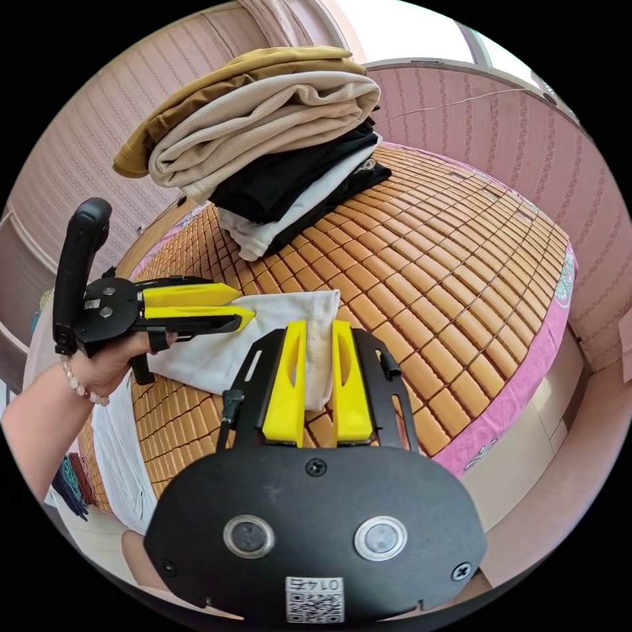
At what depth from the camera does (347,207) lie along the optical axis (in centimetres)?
27.0

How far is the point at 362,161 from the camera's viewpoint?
0.819ft

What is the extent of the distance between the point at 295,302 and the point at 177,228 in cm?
79.0

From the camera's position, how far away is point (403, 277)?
0.19 m

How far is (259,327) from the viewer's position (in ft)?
0.68

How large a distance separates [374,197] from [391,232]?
0.10 m

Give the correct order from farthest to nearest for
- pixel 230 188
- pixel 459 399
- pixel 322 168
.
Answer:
1. pixel 322 168
2. pixel 230 188
3. pixel 459 399

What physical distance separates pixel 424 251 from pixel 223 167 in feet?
0.81

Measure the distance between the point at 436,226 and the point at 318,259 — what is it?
173mm

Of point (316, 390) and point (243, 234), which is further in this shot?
point (243, 234)

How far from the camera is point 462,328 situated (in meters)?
0.14

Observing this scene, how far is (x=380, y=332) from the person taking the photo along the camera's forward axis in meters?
0.17

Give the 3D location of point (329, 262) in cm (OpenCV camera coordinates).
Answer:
(1.6, -7.5, 22.6)

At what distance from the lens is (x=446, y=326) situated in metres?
0.15

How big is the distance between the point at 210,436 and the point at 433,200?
0.46m

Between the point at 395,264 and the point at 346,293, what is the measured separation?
0.223 ft

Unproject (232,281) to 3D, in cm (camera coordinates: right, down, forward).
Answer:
(-13.5, -6.5, 27.3)

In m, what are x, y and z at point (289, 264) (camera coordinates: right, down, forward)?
(-0.038, -0.078, 0.246)

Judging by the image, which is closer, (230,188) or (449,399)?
(449,399)

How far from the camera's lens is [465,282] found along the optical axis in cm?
16.0

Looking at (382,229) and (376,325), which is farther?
(382,229)

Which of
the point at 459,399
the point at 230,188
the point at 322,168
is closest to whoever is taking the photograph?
the point at 459,399

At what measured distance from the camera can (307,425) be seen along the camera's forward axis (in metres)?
0.15
